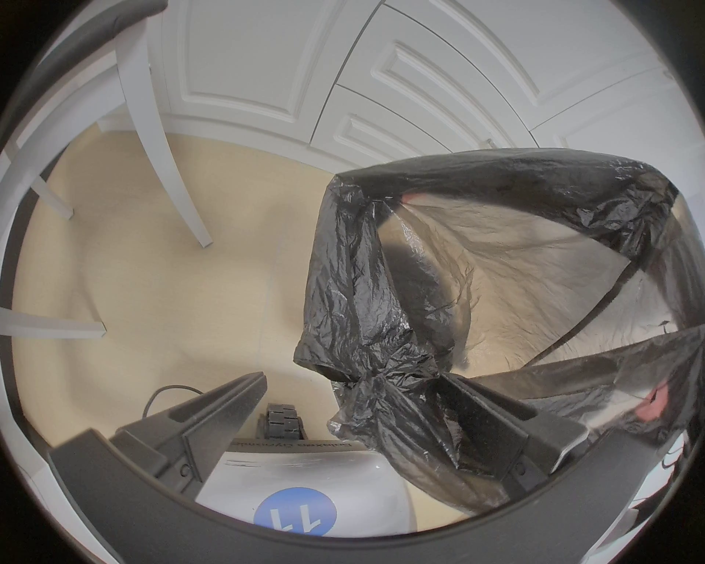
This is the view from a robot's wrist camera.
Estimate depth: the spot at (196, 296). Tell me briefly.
33.0 cm, roughly.

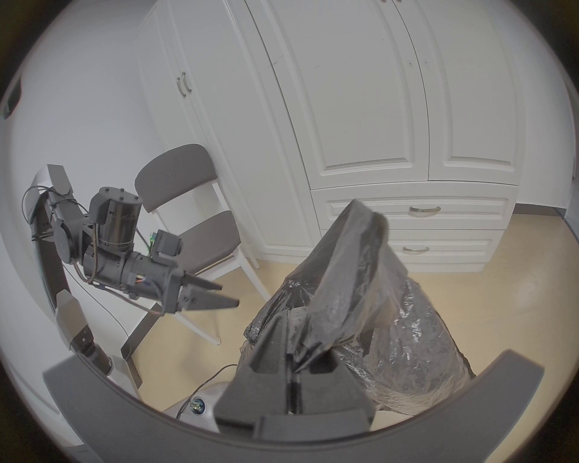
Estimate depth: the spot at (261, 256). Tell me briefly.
99.0 cm, roughly.

